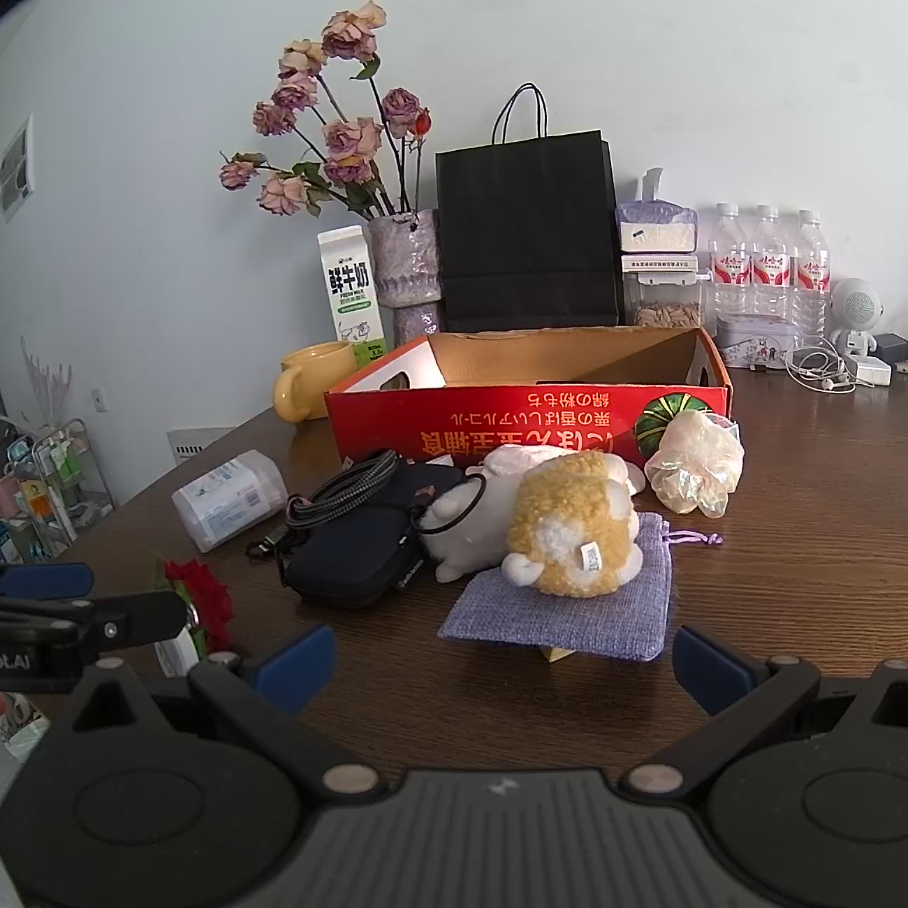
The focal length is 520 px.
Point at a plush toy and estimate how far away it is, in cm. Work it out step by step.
Location: (575, 524)
Endpoints: (515, 510), (636, 535)
Size in pixels = sqrt((636 - 515)^2 + (535 - 510)^2) = 124 px
Actual size ≈ 5.4 cm
Distance = focal length * actual size / size in pixels = 520 * 5.4 / 124 = 22.6 cm
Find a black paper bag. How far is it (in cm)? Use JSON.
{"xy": [529, 253], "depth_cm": 66.1}
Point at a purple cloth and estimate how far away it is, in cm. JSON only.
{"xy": [626, 622], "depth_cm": 21.0}
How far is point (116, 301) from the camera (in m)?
1.075
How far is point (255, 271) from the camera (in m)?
0.918
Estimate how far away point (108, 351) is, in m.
1.178
